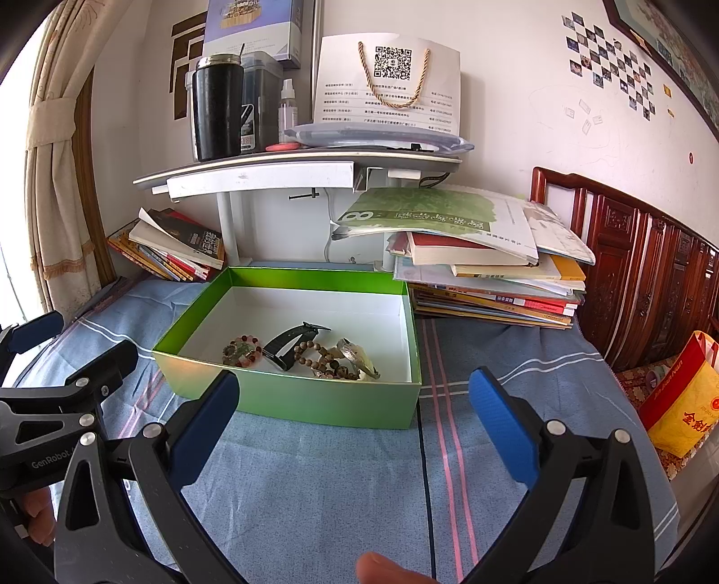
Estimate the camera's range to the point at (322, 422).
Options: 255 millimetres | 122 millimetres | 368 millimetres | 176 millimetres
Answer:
255 millimetres
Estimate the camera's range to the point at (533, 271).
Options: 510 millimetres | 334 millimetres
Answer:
334 millimetres
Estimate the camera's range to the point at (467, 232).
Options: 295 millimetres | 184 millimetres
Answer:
295 millimetres
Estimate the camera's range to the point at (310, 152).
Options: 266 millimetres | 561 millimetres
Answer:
266 millimetres
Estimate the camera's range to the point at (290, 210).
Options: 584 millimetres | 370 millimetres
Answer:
584 millimetres
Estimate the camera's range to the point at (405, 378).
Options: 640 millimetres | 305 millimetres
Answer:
305 millimetres
